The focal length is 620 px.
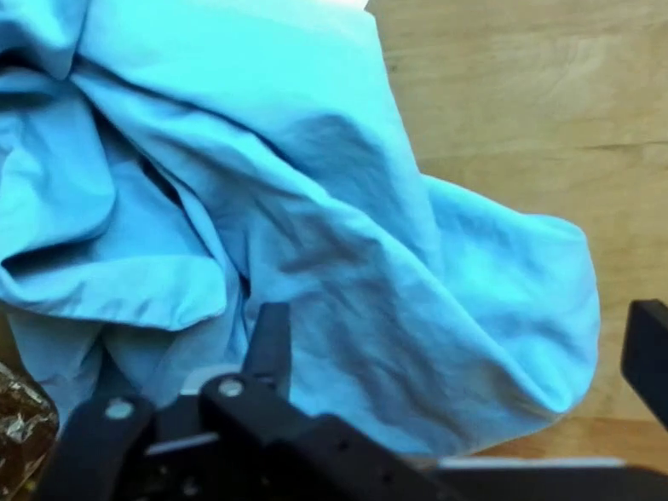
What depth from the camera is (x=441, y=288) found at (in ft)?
0.844

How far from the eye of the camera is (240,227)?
0.291 meters

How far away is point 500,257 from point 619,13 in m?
0.109

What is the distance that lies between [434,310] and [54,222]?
15.6cm

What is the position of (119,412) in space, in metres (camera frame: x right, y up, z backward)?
(-0.036, -0.027, -0.107)

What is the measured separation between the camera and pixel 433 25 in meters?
0.267

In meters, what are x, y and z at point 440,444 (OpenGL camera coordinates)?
(0.053, -0.096, -0.310)

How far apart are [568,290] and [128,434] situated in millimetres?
218

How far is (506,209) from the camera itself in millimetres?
274

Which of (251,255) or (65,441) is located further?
(251,255)

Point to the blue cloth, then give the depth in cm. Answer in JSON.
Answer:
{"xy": [324, 244], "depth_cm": 26.1}

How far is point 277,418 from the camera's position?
103mm

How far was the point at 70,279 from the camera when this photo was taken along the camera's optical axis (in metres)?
0.240

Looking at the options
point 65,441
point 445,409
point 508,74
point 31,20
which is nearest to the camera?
point 65,441

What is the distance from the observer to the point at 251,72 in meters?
0.237

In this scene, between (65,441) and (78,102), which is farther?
(78,102)

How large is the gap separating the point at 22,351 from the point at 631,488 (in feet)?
1.085

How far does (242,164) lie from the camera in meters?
0.243
